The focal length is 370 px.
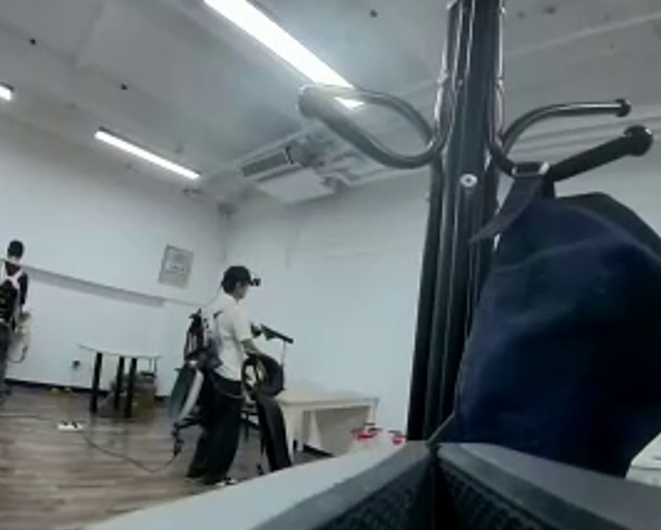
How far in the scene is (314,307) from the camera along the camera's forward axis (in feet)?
14.03

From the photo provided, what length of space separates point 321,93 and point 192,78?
4.07 m

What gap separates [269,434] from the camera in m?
1.41

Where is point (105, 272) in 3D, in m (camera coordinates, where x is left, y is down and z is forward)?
(2.992, 0.100, 4.897)

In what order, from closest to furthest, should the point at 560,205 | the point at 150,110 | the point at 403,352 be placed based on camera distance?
the point at 560,205 < the point at 403,352 < the point at 150,110

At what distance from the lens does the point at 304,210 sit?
4.85 metres

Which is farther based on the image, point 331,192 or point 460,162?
point 331,192

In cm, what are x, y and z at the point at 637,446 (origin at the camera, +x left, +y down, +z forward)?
(-14.8, 9.5, 13.6)

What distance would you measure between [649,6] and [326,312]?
161.60 inches

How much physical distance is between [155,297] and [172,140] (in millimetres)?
2149

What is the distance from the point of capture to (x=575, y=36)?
1651 mm

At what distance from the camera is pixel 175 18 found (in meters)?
2.89

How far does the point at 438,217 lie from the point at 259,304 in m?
4.90

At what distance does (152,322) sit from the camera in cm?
531.0

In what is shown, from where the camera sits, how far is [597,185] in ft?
8.00

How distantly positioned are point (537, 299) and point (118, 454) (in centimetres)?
390.5

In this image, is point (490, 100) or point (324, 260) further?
point (324, 260)

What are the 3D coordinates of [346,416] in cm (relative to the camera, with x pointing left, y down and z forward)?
(-11.1, 141.7, 341.0)

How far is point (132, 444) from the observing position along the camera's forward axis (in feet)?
11.22

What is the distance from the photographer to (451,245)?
0.26 metres

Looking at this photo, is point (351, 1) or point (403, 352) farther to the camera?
point (403, 352)

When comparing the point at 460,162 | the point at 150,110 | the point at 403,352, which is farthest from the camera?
the point at 150,110

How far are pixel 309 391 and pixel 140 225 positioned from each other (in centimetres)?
347.8
